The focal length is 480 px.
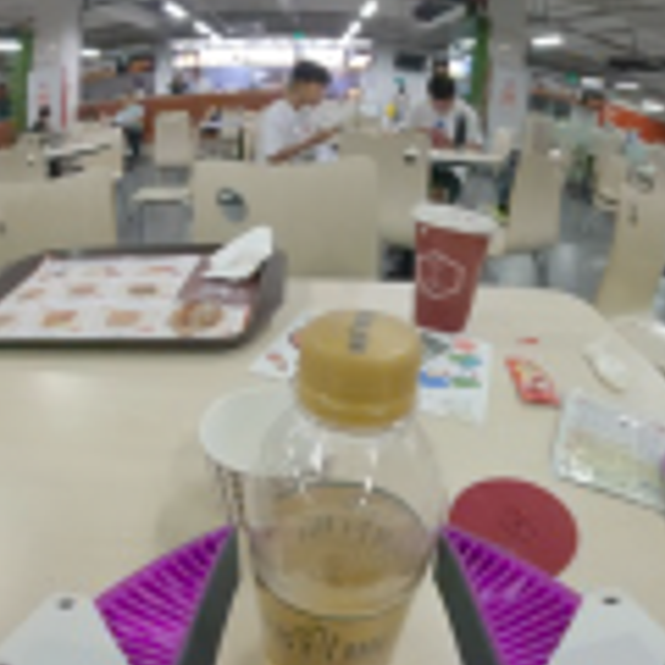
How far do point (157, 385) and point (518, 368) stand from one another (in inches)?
13.51

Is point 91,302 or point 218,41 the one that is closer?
point 91,302

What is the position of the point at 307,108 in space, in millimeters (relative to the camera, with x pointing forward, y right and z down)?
(2298, -131, -1153)

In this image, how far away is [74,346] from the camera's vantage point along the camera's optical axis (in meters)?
0.45

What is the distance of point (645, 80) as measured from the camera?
597.0 cm

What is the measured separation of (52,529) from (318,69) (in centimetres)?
247.2

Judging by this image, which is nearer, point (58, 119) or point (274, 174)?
point (274, 174)

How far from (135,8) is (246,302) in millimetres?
7825

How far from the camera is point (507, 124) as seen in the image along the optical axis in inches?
235.25

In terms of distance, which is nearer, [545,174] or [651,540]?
[651,540]

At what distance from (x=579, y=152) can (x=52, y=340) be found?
6.73 metres

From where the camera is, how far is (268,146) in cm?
233.2

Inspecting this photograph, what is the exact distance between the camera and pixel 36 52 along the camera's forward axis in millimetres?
4994

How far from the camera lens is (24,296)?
558mm

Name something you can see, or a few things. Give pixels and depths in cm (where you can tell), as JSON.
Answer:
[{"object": "brown tray", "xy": [108, 296], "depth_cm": 54.9}, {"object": "red paper cup", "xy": [451, 268], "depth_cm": 48.2}, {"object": "red round lid", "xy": [523, 523], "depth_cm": 28.0}, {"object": "pale table", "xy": [52, 457], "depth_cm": 31.0}, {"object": "clear plastic cup", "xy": [340, 584]}]

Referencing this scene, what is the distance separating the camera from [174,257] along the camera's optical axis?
2.225 feet

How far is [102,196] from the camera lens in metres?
0.82

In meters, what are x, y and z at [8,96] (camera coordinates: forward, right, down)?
(5.408, -4.930, -3.639)
